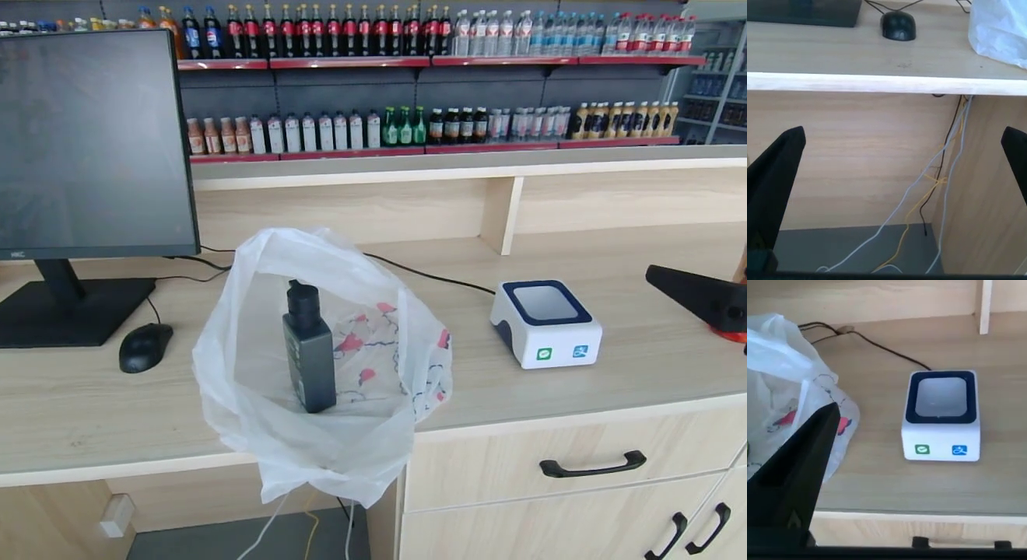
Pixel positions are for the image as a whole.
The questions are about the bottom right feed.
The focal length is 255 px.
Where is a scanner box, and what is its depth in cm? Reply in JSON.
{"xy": [941, 424], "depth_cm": 29.9}
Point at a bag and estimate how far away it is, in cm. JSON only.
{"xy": [759, 350], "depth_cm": 37.8}
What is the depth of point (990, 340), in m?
0.529
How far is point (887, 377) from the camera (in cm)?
47.6
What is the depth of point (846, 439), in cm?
35.3
